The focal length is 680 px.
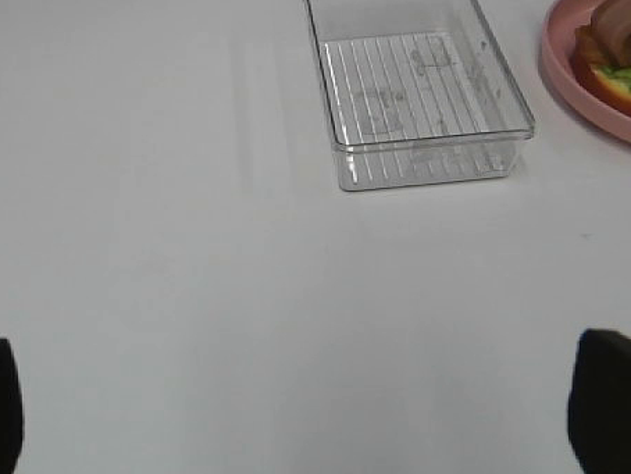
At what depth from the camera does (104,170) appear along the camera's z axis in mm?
488

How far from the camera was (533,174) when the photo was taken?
1.609ft

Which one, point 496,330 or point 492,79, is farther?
point 492,79

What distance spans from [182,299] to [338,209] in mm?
122

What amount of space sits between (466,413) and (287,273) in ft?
0.442

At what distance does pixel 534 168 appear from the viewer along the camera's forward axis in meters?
0.493

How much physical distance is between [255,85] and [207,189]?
0.116 metres

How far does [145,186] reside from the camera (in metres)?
0.480

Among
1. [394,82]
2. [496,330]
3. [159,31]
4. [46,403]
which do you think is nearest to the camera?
[46,403]

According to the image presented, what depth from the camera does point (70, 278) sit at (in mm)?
431

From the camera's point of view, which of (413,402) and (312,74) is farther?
(312,74)

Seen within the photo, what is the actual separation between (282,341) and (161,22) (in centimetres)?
33.8

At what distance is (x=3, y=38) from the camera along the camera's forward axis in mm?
582

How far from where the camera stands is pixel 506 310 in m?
0.420

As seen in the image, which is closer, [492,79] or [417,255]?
[417,255]

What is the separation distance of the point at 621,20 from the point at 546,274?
0.683ft

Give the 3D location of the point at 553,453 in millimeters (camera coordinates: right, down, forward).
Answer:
(122, 111, 366)

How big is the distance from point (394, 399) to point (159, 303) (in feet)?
0.497

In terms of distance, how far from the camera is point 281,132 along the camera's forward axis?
515 millimetres

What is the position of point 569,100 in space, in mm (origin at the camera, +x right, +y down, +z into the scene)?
(192, -103, 524)

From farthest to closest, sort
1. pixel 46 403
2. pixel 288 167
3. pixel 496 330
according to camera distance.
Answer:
pixel 288 167 > pixel 496 330 > pixel 46 403

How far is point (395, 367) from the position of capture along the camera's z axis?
0.396 meters

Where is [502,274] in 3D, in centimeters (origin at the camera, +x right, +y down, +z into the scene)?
(11.7, 2.3, 43.7)
